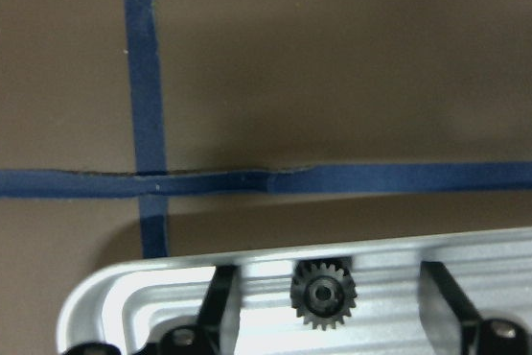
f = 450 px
For this image, determine the depth of the small black toothed bearing gear.
A: 7.6 cm B: 15.5 cm
=> B
What's the minimum gripper opening that fits around the small black toothed bearing gear?
=> 2.3 cm.
